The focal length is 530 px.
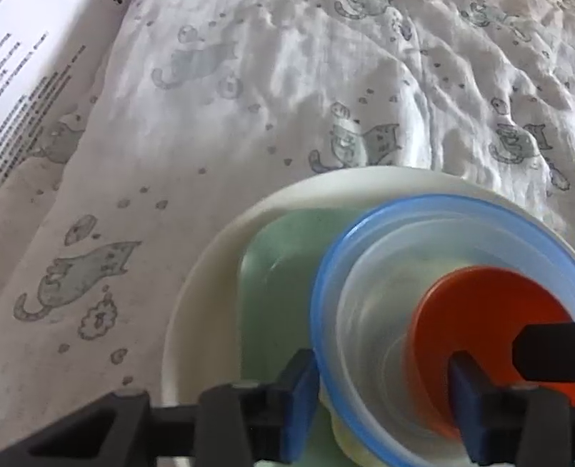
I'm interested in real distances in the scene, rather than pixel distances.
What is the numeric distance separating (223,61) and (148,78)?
43mm

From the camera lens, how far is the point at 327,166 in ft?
0.80

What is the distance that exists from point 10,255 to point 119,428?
178mm

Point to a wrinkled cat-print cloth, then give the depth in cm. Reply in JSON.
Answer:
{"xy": [449, 76], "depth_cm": 29.8}

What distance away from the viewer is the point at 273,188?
0.804 ft

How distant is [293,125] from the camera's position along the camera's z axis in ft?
0.86

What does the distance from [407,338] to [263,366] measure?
60 mm

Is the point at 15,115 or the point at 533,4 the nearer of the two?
the point at 15,115

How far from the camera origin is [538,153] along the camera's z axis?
0.27m

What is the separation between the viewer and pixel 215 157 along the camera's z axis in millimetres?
251

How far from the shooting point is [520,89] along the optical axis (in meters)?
0.30

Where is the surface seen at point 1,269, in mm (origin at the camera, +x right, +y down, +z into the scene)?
(-136, 16, 224)

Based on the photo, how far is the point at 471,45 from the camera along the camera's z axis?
1.036ft

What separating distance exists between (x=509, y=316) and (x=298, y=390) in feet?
0.26

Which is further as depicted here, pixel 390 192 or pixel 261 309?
pixel 390 192

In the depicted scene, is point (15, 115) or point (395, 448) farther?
point (15, 115)

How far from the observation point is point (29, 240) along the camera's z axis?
234 mm

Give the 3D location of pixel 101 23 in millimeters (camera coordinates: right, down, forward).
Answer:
(-131, -140, 328)
